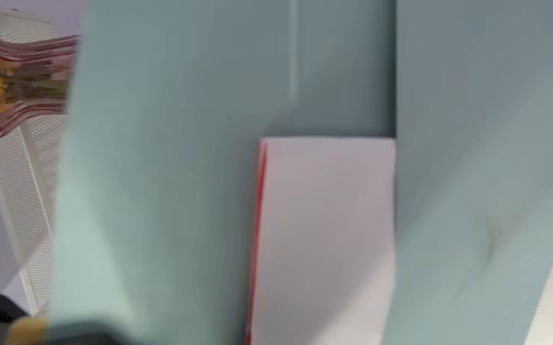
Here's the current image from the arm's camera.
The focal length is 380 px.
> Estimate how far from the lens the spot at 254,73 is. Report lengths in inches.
2.7 inches
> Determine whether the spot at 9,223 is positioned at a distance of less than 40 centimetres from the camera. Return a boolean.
false
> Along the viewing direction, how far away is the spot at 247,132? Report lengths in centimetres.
7.2 centimetres
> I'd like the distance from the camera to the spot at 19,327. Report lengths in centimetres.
9.8 centimetres
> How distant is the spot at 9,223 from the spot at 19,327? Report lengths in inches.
21.2 inches
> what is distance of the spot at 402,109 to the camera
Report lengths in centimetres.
8.3 centimetres
